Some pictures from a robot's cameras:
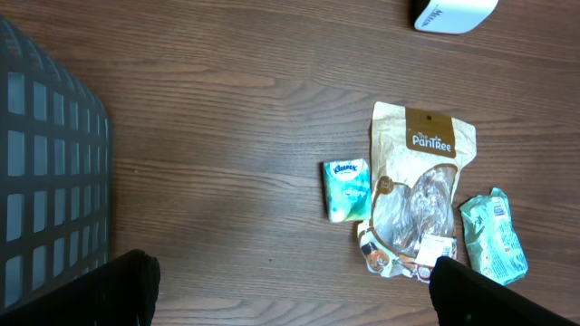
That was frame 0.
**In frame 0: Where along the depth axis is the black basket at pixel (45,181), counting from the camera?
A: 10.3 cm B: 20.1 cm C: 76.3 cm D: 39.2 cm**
B

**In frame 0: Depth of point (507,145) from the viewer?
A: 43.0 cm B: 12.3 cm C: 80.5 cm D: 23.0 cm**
A

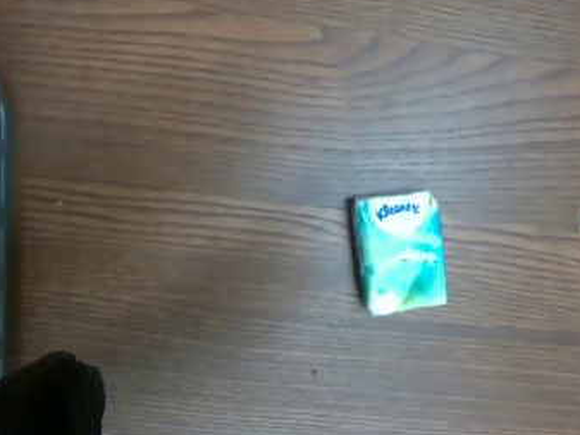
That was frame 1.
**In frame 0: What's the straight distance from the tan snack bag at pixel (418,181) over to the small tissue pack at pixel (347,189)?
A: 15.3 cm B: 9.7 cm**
B

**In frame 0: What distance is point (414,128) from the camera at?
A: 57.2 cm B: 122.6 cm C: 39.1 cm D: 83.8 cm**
C

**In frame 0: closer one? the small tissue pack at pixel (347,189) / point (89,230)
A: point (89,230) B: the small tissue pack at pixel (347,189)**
A

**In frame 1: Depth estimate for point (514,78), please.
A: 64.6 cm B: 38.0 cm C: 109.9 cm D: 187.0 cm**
B

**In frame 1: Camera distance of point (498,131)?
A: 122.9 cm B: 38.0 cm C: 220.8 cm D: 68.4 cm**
B

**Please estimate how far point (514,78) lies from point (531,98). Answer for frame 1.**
1.9 cm

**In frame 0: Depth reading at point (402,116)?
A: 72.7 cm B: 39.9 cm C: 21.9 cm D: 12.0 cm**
B

